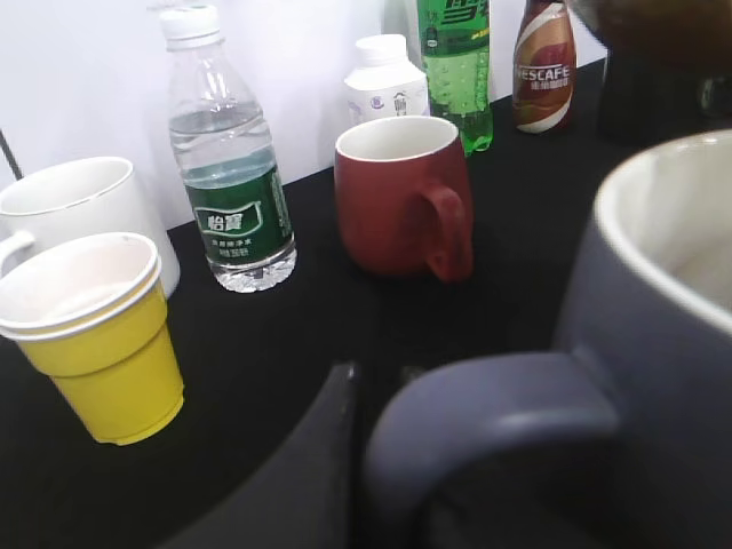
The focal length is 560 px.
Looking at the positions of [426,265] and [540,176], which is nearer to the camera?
[426,265]

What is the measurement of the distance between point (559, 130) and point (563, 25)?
94 millimetres

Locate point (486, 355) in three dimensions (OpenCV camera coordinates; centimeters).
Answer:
(6.1, 5.0, 28.5)

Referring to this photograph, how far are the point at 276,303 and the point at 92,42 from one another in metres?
0.22

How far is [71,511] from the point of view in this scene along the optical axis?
237 mm

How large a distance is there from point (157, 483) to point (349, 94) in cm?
31.0

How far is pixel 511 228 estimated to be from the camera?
39.3cm

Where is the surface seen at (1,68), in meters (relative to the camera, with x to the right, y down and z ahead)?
(-0.232, -0.120, 0.361)

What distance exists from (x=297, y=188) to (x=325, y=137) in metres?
0.06

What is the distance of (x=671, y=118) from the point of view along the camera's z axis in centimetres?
46.2

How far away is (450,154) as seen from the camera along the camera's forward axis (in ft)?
1.08

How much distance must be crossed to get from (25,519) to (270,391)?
0.11m

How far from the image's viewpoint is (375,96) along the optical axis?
42.3 centimetres

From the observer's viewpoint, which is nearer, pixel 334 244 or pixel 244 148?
pixel 244 148

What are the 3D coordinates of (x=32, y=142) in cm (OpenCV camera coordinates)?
(-22.6, -7.7, 38.5)

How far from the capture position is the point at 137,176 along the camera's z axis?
35.3cm

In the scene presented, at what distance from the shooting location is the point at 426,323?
0.31m

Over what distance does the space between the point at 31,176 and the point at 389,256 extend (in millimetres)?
234

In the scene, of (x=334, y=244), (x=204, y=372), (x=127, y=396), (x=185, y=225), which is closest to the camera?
(x=127, y=396)

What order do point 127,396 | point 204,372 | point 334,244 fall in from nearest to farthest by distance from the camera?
1. point 127,396
2. point 204,372
3. point 334,244

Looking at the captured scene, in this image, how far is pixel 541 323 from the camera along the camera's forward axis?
300mm

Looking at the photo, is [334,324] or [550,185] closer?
[334,324]

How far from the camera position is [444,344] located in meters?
0.29
